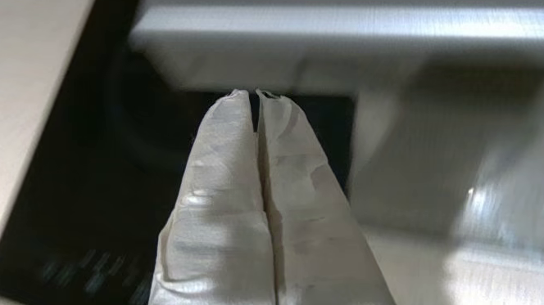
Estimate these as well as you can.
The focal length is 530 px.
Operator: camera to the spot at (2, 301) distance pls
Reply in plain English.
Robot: Approximately 45 cm.
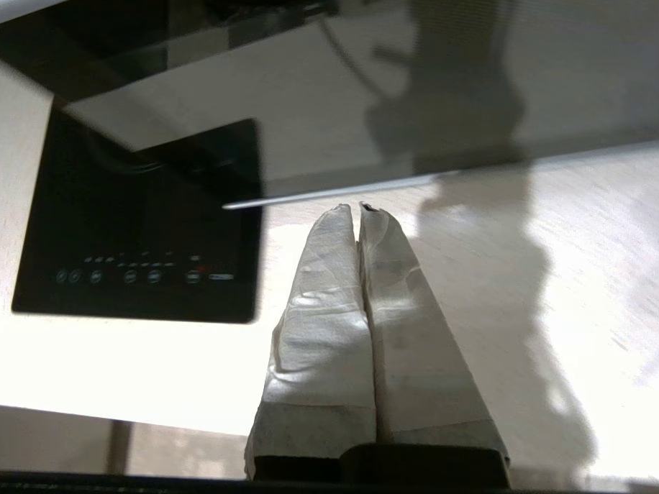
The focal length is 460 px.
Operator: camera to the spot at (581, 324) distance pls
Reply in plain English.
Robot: Approximately 34 cm.
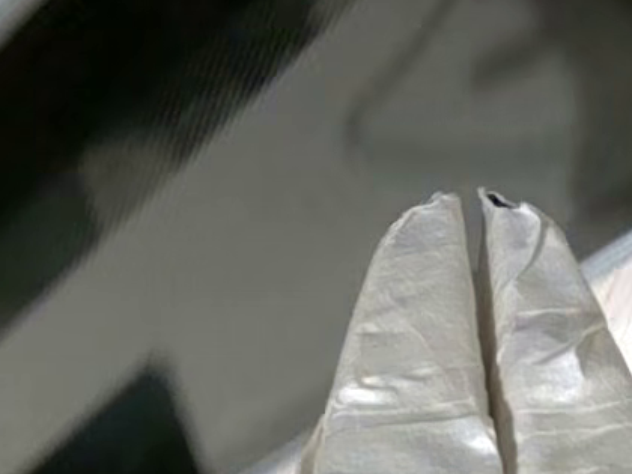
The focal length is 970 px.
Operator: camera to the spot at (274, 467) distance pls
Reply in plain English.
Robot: Approximately 46 cm.
